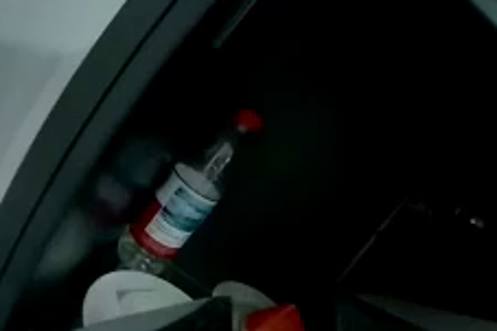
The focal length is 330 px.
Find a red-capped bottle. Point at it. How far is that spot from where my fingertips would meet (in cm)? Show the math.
Where the fingertips would meet: at (290, 294), depth ≈ 11.0 cm
Red-capped bottle: at (189, 193), depth ≈ 32.2 cm
Ahead = object depth − fingertip depth = 32.2 − 11.0 = 21.2 cm
Right of the fingertips ≈ -8.6 cm
Down from the fingertips ≈ -0.2 cm
Distance = √(ahead² + right² + down²) = √(21.2² + (-8.6)² + (-0.2)²) = 22.9 cm
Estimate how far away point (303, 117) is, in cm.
37.8
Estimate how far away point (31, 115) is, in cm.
50.9
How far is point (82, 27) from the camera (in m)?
0.496
